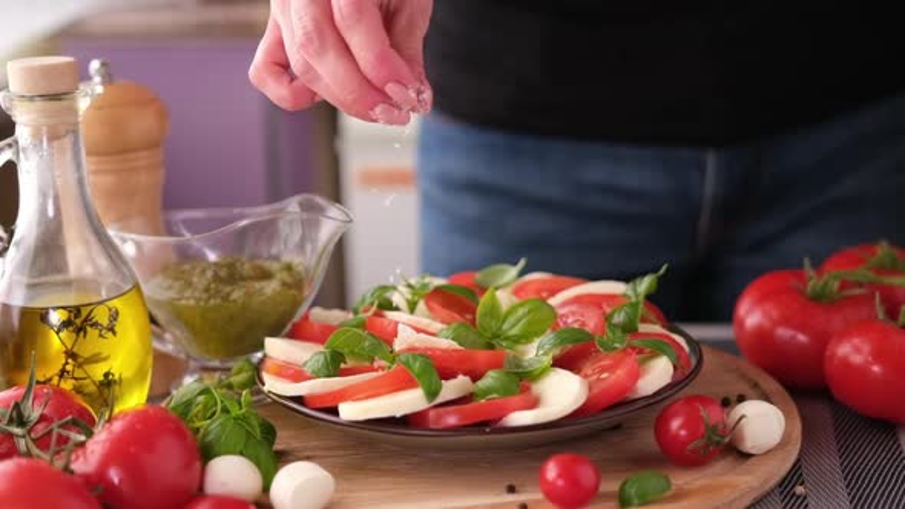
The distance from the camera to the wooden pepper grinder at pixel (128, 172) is 121.4 cm.
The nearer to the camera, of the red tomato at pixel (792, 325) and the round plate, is the round plate.
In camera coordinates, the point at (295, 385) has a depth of 107.2 cm.
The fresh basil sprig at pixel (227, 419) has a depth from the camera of 102.8 cm.
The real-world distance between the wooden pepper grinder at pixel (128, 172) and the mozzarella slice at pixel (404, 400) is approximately 28.2 cm.
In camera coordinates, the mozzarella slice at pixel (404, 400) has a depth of 103.6 cm.
